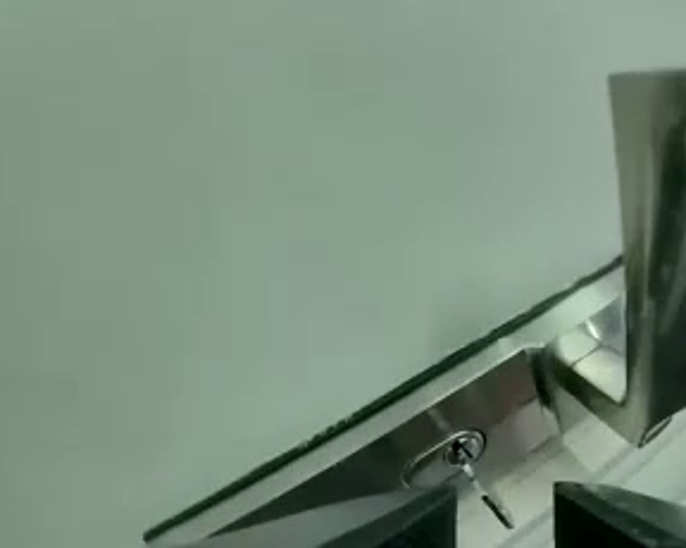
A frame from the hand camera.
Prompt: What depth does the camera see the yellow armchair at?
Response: I can't see the yellow armchair here.

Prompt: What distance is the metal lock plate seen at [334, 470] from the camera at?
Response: The depth is 12.2 centimeters.

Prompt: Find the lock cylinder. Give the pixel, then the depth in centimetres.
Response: [444, 456], 12.8 centimeters

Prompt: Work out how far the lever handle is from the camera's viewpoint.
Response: The depth is 6.0 centimeters.

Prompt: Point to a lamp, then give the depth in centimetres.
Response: I can't find the lamp in this picture.

